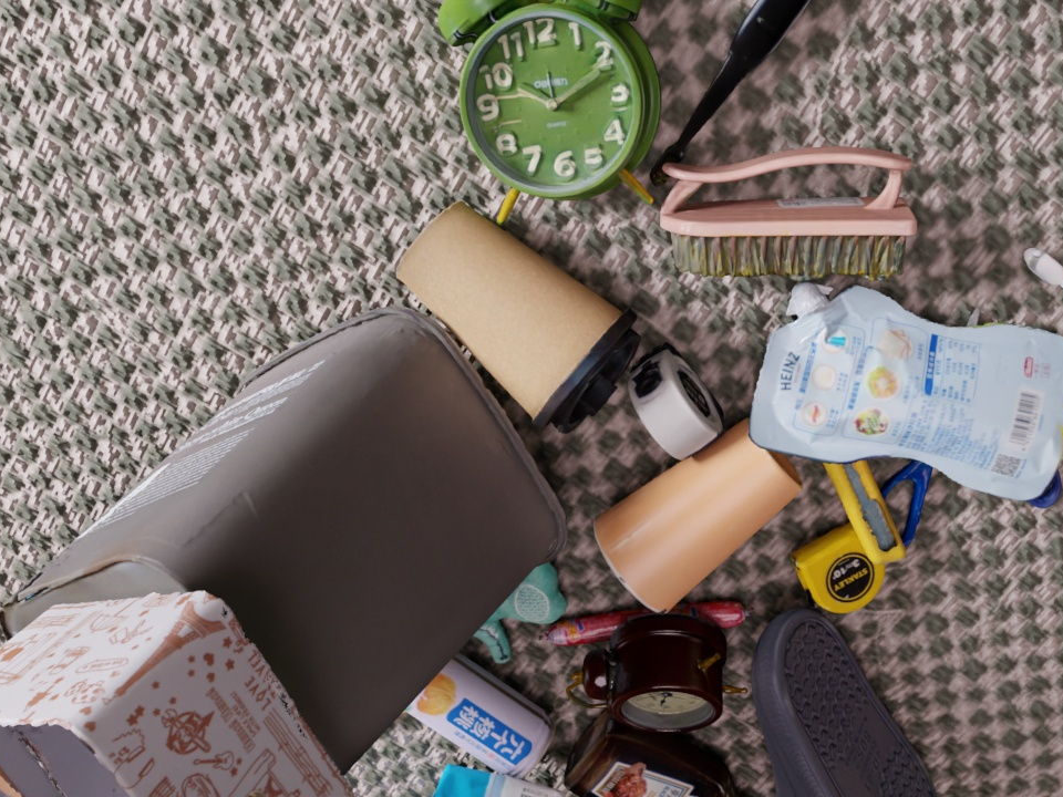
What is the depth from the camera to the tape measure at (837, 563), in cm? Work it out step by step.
Edge pixels: (816, 538), (865, 606)
Actual span across the view ≈ 5.7 cm
Span in pixels = √((865 − 816)² + (606 − 538)²) = 84 px
Focal length ≈ 1020 px
Distance from the camera = focal length × actual span ÷ span in pixels = 1020 × 5.7 ÷ 84 = 69.2 cm
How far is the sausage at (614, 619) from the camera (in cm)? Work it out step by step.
Edge pixels: (539, 636), (749, 613)
Actual span across the view ≈ 15.0 cm
Span in pixels = √((749 − 539)² + (636 − 613)²) = 211 px
Distance from the camera = focal length × actual span ÷ span in pixels = 1020 × 15.0 ÷ 211 = 72.5 cm
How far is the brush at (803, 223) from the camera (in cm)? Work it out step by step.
Edge pixels: (659, 218), (916, 218)
Actual span across the view ≈ 15.0 cm
Span in pixels = 916 − 659 = 257 px
Distance from the camera = focal length × actual span ÷ span in pixels = 1020 × 15.0 ÷ 257 = 59.5 cm
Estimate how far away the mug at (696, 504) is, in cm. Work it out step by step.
Edge pixels: (627, 590), (779, 454)
Actual span across the view ≈ 13.2 cm
Span in pixels = √((779 − 627)² + (590 − 454)²) = 204 px
Distance from the camera = focal length × actual span ÷ span in pixels = 1020 × 13.2 ÷ 204 = 66.0 cm
